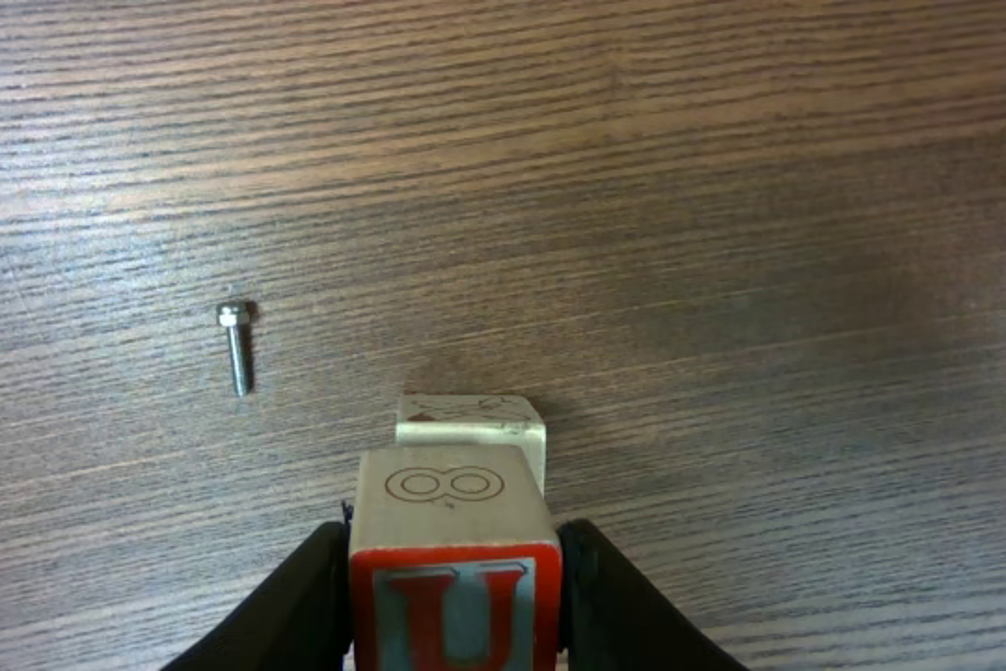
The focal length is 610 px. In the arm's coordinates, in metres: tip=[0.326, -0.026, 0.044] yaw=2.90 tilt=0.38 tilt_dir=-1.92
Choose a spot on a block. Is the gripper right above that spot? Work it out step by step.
Block: pixel (453, 548)
Where the gripper would land: (458, 551)
Offset right in the picture ≈ 0.000 m
Offset up in the picture ≈ 0.006 m
Picture right, in the arm's axes = (cos(yaw), sin(yaw)) = (cos(2.90), sin(2.90)) = (-0.971, 0.239)
Picture up, in the arm's axes = (-sin(yaw), cos(yaw)) = (-0.239, -0.971)
Move = offset right · picture right + offset up · picture up = 0.000 · (-0.971, 0.239) + 0.006 · (-0.239, -0.971) = (-0.001, -0.006) m
New position = tip + move = (0.326, -0.026) + (-0.001, -0.006) = (0.325, -0.032) m
Length of the move = √((-0.001)² + (-0.006)²) = 0.006 m
Lined up (within 0.02 m)? 0.006 < 0.02, so yes
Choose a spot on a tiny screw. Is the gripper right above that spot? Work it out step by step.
Tiny screw: pixel (233, 310)
Where the gripper would land: (458, 551)
Offset right in the picture ≈ -0.051 m
Offset up in the picture ≈ 0.036 m
Picture right, in the arm's axes = (cos(yaw), sin(yaw)) = (cos(2.90), sin(2.90)) = (-0.971, 0.239)
Picture up, in the arm's axes = (-sin(yaw), cos(yaw)) = (-0.239, -0.971)
Move = offset right · picture right + offset up · picture up = -0.051 · (-0.971, 0.239) + 0.036 · (-0.239, -0.971) = (0.041, -0.047) m
New position = tip + move = (0.326, -0.026) + (0.041, -0.047) = (0.367, -0.073) m
Length of the move = √(0.041² + (-0.047)²) = 0.062 m
Lined up (within 0.02 m)? 0.062 ≥ 0.02, so no
